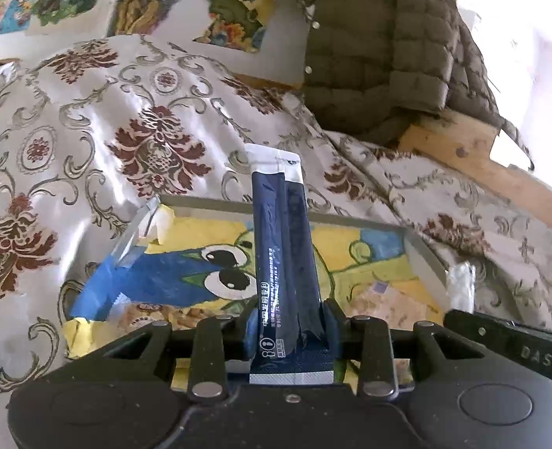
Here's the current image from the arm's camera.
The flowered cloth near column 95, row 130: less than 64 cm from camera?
Yes
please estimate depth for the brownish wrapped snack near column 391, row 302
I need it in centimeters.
26.0 cm
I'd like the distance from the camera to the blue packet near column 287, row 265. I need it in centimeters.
14.9 cm
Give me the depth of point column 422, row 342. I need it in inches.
3.1 in
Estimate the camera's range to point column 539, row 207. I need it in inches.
14.2 in
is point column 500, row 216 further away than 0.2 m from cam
Yes
